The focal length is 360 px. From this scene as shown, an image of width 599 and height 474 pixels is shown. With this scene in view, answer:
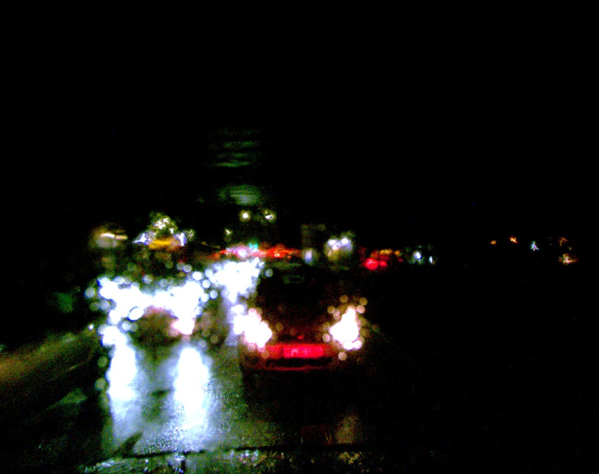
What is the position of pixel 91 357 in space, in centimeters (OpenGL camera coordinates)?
(-239, -138, -407)

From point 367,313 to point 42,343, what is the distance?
7.75 meters

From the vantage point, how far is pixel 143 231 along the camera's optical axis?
76.0m

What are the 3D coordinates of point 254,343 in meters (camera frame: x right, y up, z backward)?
(-0.59, -1.37, -4.59)

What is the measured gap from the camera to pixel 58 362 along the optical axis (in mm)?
3505

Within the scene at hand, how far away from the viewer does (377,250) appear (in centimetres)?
7220

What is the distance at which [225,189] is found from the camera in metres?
17.9

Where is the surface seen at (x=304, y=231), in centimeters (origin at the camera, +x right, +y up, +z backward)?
(58, 62, -4203)

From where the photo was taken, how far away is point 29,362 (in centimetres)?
313

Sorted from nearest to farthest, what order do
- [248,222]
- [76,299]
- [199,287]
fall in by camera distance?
[76,299] < [199,287] < [248,222]

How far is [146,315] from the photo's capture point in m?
7.99

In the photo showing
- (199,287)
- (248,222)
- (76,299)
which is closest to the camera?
(76,299)

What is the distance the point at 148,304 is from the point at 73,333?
414cm

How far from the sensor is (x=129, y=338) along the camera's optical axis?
778 cm

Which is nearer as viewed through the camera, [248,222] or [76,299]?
[76,299]

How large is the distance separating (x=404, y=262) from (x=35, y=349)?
176 ft

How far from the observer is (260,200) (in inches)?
847

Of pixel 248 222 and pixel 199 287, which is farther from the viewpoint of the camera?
pixel 248 222

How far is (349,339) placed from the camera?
15.7 ft

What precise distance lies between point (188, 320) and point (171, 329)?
41 cm

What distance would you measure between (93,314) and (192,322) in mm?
3980

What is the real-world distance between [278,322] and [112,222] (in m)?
22.8
